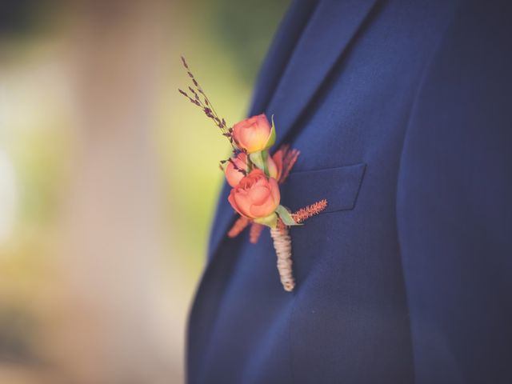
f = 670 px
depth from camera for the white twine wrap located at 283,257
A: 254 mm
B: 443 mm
B
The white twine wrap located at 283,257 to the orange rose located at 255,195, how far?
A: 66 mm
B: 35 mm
A
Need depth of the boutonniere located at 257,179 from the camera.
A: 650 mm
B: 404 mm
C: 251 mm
B
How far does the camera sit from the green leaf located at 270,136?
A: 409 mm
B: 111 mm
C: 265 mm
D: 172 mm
A
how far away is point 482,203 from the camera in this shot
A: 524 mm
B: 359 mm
B
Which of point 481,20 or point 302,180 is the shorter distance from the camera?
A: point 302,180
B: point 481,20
B
